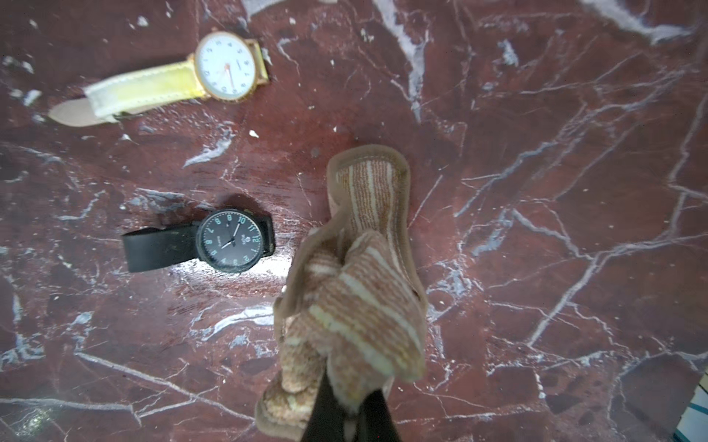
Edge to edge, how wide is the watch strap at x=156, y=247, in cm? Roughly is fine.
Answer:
2 cm, roughly.
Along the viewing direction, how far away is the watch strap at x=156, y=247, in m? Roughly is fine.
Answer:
The depth is 0.14 m.
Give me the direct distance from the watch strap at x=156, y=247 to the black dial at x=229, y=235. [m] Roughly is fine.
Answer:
roughly 0.04 m
